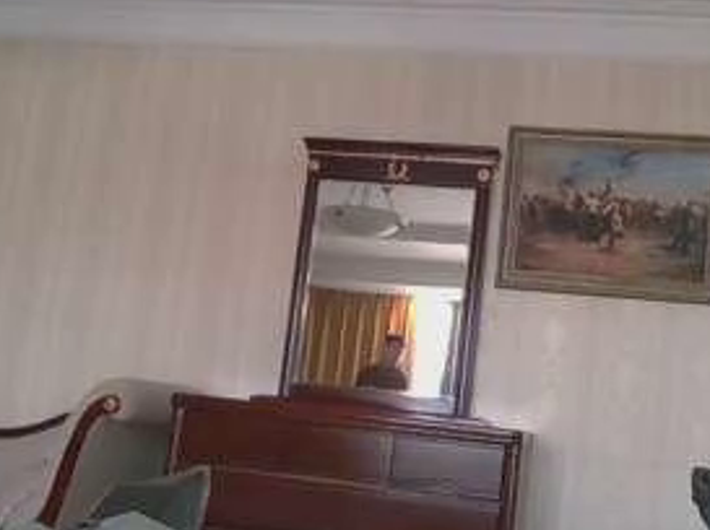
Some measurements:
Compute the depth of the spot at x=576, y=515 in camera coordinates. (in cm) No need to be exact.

About 335 centimeters

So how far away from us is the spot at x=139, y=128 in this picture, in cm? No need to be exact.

About 394 centimeters

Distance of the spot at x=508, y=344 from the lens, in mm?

About 3492 millimeters

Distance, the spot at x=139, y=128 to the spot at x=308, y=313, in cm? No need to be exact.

About 100 centimeters

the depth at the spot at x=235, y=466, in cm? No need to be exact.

About 321 centimeters

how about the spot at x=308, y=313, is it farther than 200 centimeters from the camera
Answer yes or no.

Yes

